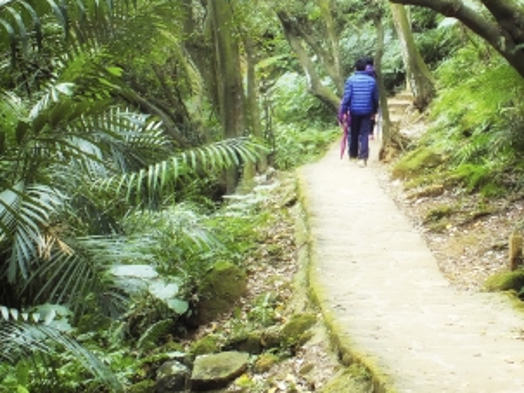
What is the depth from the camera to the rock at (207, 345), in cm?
684.8
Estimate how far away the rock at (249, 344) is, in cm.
673.8
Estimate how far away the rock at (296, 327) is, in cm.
666.0
